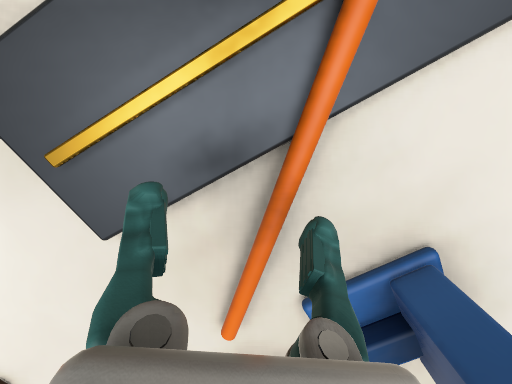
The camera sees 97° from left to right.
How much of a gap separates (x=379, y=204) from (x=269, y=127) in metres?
0.114

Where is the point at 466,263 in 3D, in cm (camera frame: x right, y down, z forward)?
(20.1, 6.8, 21.6)

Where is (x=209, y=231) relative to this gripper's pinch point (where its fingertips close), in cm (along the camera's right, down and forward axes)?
(-3.0, 2.0, 6.7)

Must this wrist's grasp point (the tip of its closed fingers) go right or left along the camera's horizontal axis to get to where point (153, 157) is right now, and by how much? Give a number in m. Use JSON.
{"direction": "left", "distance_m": 0.059}

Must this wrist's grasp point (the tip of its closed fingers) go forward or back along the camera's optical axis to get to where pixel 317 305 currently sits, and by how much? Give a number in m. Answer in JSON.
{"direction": "back", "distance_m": 0.036}

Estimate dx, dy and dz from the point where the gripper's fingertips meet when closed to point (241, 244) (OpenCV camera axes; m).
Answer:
(-0.003, 0.032, 0.074)

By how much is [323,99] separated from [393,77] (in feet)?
0.172

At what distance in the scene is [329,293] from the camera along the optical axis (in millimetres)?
85

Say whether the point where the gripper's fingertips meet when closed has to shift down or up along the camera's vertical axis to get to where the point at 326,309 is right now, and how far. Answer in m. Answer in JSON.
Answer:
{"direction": "down", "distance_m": 0.028}

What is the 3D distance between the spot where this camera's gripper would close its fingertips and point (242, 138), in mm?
55

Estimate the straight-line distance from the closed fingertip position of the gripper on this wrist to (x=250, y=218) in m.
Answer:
0.065

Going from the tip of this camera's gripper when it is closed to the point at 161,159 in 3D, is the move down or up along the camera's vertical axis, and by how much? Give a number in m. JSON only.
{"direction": "up", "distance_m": 0.035}

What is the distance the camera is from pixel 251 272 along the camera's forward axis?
0.597ft

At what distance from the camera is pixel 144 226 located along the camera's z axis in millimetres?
86

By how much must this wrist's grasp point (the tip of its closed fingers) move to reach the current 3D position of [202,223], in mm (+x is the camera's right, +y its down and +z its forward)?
(-35, 13, 64)

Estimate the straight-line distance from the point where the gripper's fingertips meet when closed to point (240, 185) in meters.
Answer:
0.056

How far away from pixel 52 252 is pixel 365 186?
264 millimetres

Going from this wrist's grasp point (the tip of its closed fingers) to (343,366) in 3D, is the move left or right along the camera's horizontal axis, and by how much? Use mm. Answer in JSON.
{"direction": "right", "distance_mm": 28}

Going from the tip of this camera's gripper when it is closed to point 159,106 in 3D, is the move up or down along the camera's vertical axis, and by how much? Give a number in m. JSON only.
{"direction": "up", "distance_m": 0.066}

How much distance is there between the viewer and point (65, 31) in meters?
0.123
